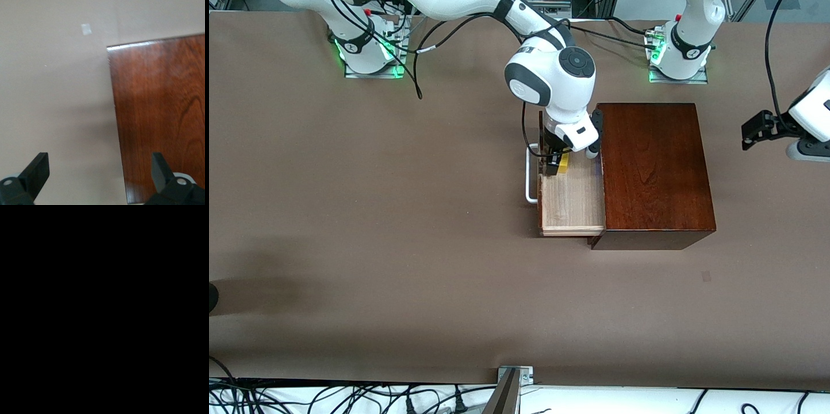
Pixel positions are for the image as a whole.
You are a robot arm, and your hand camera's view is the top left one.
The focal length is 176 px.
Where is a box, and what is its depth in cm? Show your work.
Position in the image: (176, 115)
Edges: (177, 37), (196, 181)
Span in the image = sqrt((196 - 177)^2 + (181 - 37)^2) = 145 px
Physical span: about 29.8 cm
Distance = focal length * physical span / span in the image = 176 * 29.8 / 145 = 36.2 cm
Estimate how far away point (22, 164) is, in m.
0.607
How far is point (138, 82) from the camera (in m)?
0.332
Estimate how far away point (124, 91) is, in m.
0.336
